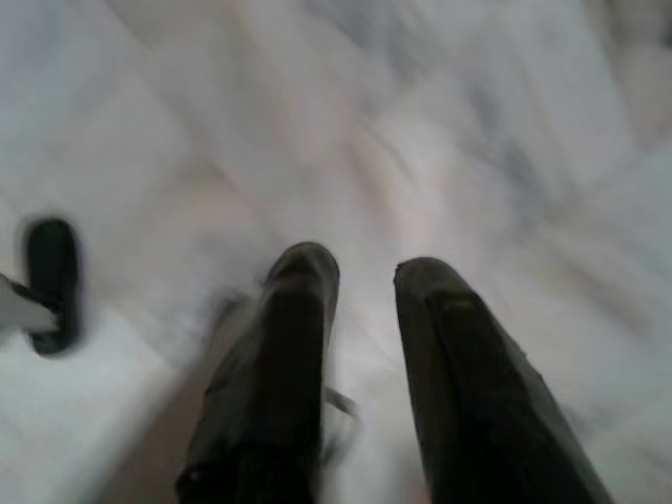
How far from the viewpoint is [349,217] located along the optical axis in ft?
2.114

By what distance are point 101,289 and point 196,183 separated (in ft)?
0.693

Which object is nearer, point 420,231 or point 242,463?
point 242,463

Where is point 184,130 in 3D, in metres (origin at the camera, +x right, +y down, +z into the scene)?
(-0.215, -0.170, 0.610)

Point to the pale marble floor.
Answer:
(420, 126)

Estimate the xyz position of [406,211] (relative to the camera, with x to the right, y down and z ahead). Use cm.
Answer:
(11.3, -5.7, 65.0)

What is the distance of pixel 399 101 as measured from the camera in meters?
0.635

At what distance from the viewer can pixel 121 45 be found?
59.1 centimetres

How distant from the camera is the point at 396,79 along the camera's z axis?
63.2 cm

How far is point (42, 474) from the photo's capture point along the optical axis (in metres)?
0.639

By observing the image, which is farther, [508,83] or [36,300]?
[508,83]

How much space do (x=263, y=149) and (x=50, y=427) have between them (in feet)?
1.712

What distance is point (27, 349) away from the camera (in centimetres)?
62.9

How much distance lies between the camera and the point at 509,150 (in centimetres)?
65.8

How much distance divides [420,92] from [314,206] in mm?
234

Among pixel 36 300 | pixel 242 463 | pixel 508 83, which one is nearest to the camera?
pixel 242 463

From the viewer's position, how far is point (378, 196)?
2.117ft

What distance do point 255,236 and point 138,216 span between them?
0.172 metres
